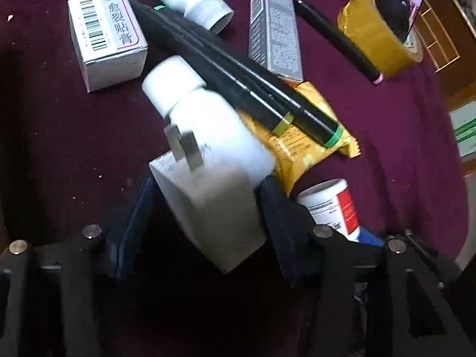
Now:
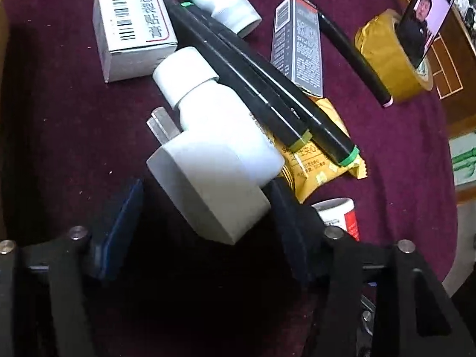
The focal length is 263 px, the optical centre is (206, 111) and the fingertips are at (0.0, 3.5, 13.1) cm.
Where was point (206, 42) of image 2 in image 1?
[179, 42]
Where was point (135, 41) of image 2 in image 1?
[107, 49]
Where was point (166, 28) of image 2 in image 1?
[136, 34]
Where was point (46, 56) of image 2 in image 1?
[31, 74]
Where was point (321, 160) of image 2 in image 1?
[306, 142]
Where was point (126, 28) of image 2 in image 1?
[98, 39]
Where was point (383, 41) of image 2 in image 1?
[364, 19]
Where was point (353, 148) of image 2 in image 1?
[337, 128]
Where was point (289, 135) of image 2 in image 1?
[270, 119]
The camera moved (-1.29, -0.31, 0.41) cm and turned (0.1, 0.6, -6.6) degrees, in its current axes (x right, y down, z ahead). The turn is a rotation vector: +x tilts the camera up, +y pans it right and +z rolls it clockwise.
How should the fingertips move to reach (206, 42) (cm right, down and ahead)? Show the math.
In image 1: (179, 42)
Lens distortion: small
Corrected for the turn = (179, 42) rotated by (-0.1, -0.6, 6.6) degrees = (184, 40)
Disparity in x = 184 - 206 = -22 px
Pixels from centre = 184 - 206 = -22 px
Depth = (focal length * move right - pixels from centre * move ahead) / disparity = (263 * (-1.29) - (-22) * 0.41) / (-22) = (-339.27 - (-9.02)) / (-22) = -330.25 / (-22) = 15.0 cm
Right of the camera = (x - centre x) * depth / focal length = (206 - 206) * 15.0 / 263 = 0.0 cm
Down from the camera = (y - centre y) * depth / focal length = (42 - 111) * 15.0 / 263 = -3.9 cm
From the fingertips = (right, down, depth) - fingertips = (0.0, -3.9, 15.0) - (0.0, 3.5, 13.1) = (0.0, -7.4, 1.9) cm
Would closing now pinch that exact spot? no
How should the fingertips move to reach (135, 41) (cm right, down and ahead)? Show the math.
In image 1: (107, 49)
Lens distortion: too large to triangulate
Depth ≈ 11.5 cm
Right of the camera ≈ -3.3 cm
Down from the camera ≈ -3.2 cm
From the fingertips = (right, down, depth) - fingertips = (-3.3, -3.2, 11.5) - (0.0, 3.5, 13.1) = (-3.3, -6.7, -1.6) cm
Would closing now pinch that exact spot? no
